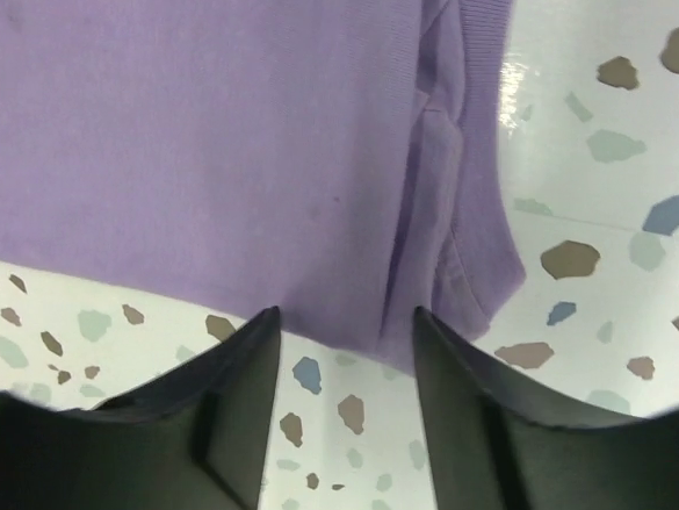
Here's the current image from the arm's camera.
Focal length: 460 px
I'm wondering how far the spot at pixel (x=65, y=198) is from the spot at pixel (x=564, y=50).
a. 17.3 cm
b. 12.1 cm
Answer: a
Would the spot at pixel (x=304, y=400) be farther from the viewpoint than the spot at pixel (x=307, y=243)?
a. Yes
b. No
Answer: a
Is the spot at pixel (x=65, y=198) more in the foreground than the spot at pixel (x=87, y=317)?
a. No
b. Yes
Answer: b
Tell me the distance between the spot at pixel (x=307, y=243) and the spot at pixel (x=87, y=317).
a. 31.2 cm
b. 12.4 cm
c. 19.7 cm
d. 49.6 cm
Answer: b
